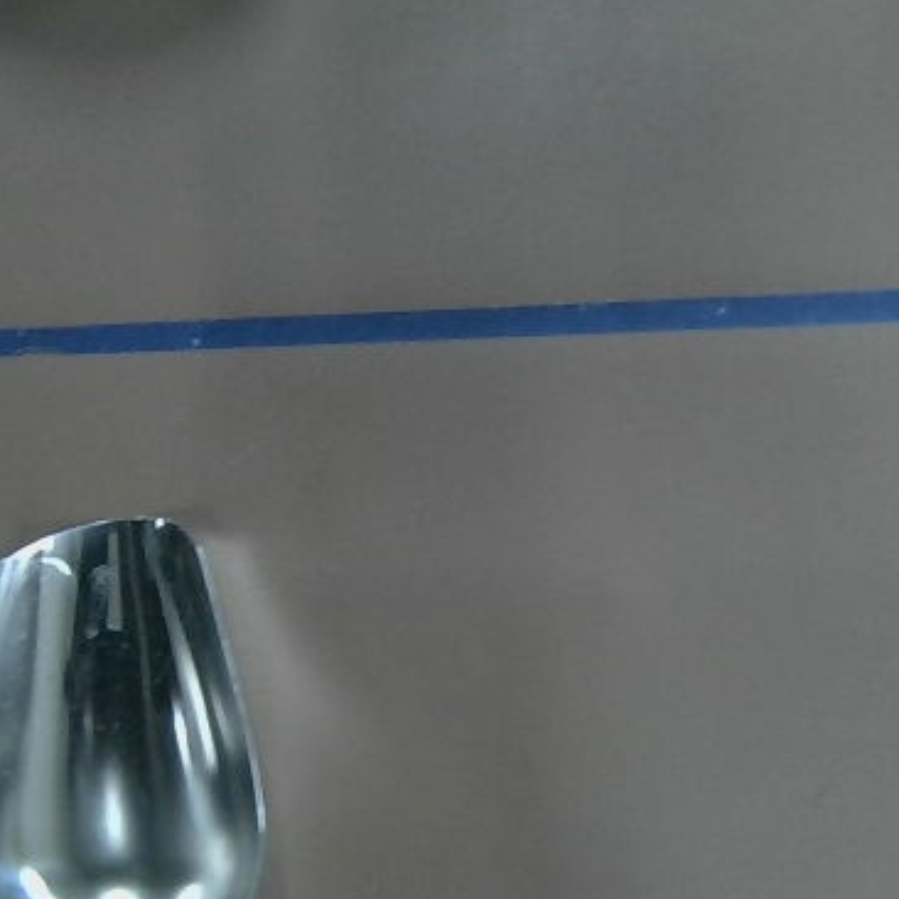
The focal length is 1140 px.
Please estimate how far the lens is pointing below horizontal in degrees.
83 degrees
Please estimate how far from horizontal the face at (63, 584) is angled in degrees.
24 degrees
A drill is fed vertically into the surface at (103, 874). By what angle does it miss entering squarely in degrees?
21 degrees
